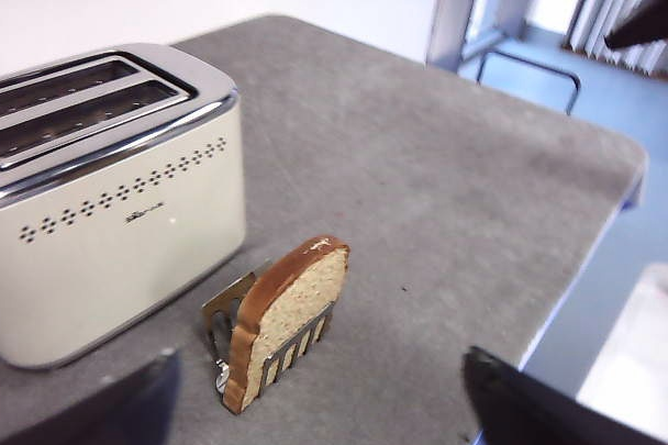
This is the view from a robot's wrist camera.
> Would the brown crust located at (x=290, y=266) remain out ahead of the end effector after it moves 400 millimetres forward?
no
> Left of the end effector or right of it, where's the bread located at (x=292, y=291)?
Left, that's it.
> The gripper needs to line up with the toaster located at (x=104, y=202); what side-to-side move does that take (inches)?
6.1 inches left, more or less.
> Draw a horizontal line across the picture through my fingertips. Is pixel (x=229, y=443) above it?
No.
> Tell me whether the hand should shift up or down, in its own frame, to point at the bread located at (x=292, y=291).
Move the gripper down.
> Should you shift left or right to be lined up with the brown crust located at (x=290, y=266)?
Left.
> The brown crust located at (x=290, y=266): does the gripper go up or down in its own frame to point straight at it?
Move the gripper down.
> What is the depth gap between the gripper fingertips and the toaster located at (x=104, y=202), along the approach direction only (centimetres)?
Something like 22.8 centimetres.
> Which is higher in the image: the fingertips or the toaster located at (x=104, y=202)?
The toaster located at (x=104, y=202) is higher in the image.
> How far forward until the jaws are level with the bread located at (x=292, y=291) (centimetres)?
18.2 centimetres in the pointing direction.
